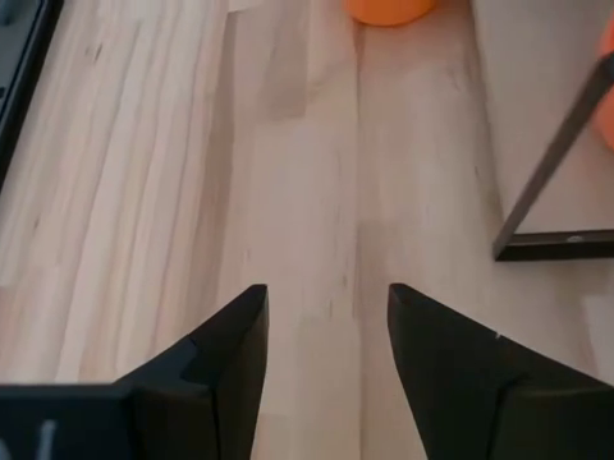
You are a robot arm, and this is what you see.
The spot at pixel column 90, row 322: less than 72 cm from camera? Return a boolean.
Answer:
true
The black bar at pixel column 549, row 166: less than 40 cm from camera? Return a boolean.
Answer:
true
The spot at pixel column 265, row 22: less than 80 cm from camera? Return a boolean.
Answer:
true
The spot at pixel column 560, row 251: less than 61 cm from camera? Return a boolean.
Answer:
true
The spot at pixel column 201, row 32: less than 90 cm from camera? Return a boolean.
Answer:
true
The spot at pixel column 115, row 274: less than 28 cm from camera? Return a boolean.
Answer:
false
